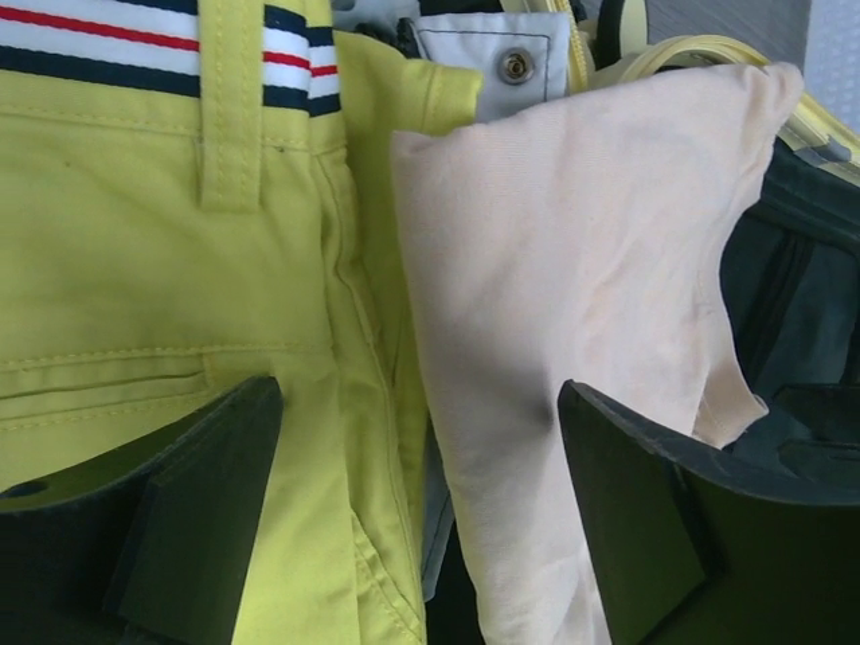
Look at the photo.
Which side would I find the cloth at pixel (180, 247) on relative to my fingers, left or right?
left
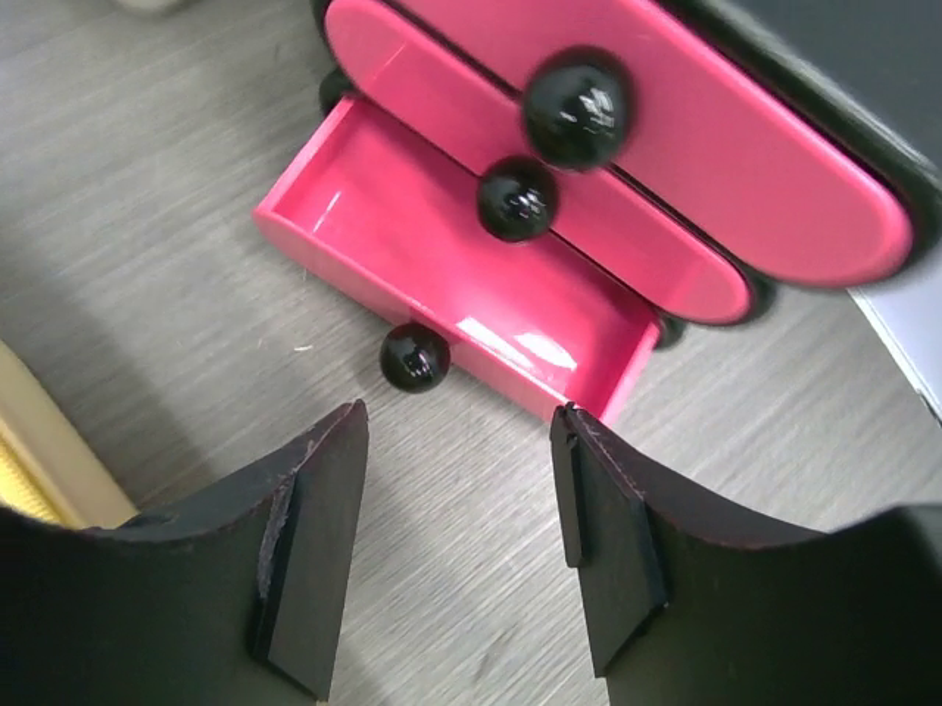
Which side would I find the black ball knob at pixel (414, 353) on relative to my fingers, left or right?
left
